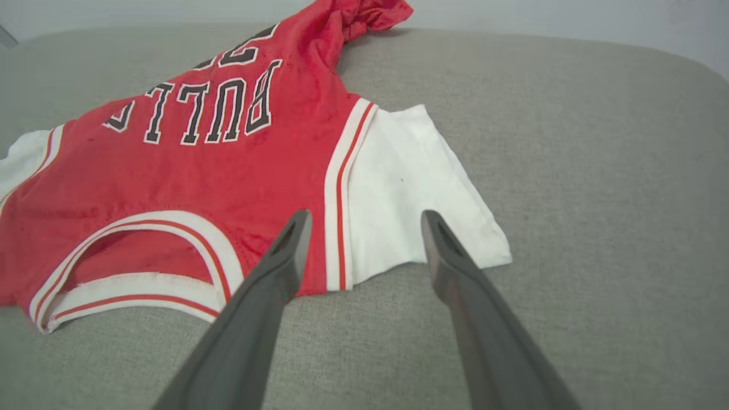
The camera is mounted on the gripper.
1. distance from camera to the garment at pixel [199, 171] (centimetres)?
That's 21.4 centimetres.
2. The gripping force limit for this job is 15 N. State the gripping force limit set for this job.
The gripping force limit is 15 N.
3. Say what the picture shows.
The picture shows a red and white sports jersey lying on a grey surface in front of two dark gripper fingers.
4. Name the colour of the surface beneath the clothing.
The surface beneath the clothing is grey.
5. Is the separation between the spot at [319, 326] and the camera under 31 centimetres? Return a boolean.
true
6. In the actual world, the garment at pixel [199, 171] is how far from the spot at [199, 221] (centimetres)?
It's about 4.3 centimetres.
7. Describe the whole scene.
A red and white jersey with large dark lettering outlined in white lies loosely spread on a grey surface, with part of it bunched up at the top. Two dark gripper fingers reach in from the bottom of the view. The right side of the surface is mostly empty.
